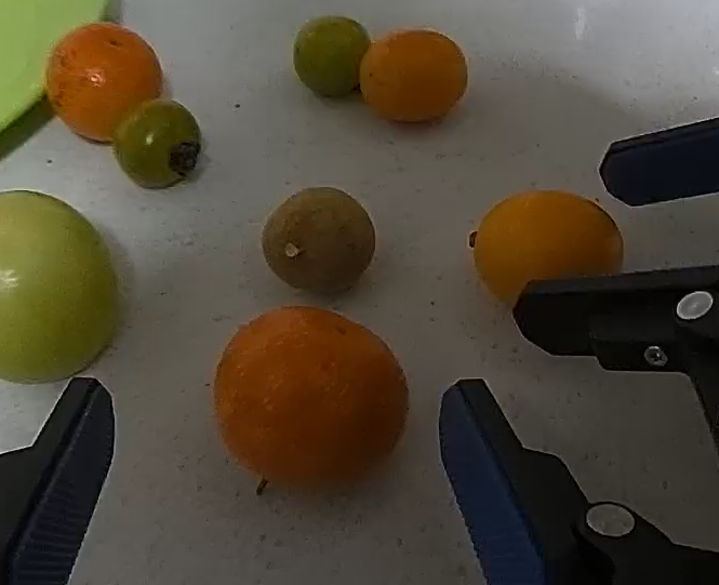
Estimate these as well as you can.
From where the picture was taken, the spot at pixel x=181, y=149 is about 19.3 centimeters away.
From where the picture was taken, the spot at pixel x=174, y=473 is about 15.2 centimeters away.
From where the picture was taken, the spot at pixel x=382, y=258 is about 18.8 centimeters away.
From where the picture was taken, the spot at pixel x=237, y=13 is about 26.9 centimeters away.
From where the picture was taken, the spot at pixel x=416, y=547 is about 14.0 centimeters away.
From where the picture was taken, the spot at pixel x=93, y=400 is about 10.2 centimeters away.
